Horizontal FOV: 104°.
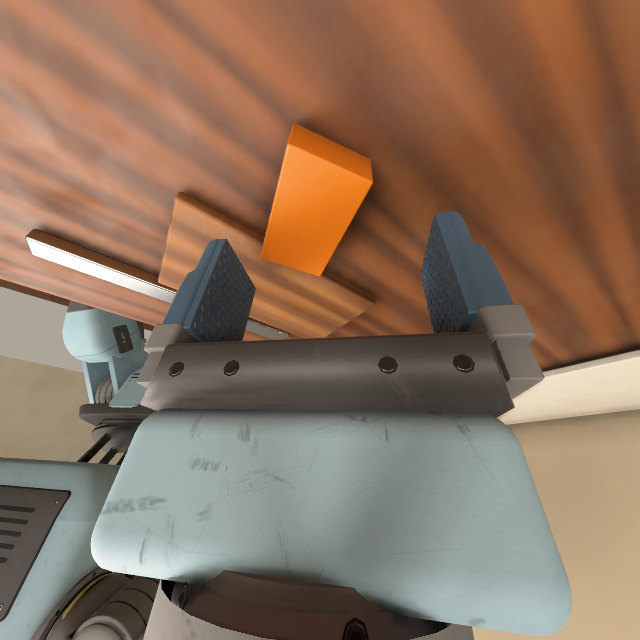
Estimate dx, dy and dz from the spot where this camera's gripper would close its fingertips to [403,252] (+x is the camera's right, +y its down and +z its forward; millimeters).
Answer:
(47, -9, 25)

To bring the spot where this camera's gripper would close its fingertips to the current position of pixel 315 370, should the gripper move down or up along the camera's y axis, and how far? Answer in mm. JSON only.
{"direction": "down", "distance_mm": 46}

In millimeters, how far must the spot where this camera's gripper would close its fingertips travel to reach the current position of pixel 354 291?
54

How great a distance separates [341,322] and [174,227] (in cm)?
13.3

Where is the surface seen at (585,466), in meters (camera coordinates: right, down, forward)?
(0.387, 0.214, 0.358)

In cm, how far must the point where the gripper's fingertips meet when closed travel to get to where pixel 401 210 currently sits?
4.6

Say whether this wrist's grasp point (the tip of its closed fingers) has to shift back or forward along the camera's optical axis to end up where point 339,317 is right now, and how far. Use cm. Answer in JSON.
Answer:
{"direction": "forward", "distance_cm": 7.4}

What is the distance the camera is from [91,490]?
43.3 cm

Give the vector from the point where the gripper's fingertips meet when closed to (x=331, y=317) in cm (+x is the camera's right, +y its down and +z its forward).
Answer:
(0.5, 3.0, 7.4)

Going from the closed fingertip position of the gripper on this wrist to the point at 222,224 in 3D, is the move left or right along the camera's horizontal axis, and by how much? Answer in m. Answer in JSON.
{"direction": "left", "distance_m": 0.057}

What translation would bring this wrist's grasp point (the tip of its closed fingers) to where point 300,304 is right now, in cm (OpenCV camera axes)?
(-1.9, 2.0, 6.2)

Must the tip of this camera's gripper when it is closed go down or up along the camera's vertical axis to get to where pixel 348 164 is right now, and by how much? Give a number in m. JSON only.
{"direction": "up", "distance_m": 0.030}

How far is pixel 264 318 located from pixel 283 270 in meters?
0.062

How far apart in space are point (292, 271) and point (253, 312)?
61 mm

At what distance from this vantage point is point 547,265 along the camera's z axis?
0.154m

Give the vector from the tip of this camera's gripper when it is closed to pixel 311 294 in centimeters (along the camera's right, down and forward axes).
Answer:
(-1.1, 1.4, 5.1)

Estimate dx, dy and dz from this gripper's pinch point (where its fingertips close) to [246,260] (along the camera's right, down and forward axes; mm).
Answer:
(-50, -5, 27)

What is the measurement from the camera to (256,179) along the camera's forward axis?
12.0 cm

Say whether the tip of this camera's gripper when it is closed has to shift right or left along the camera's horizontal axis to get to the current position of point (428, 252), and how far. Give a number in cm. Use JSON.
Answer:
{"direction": "right", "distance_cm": 4.6}

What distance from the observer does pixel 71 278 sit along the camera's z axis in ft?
0.625
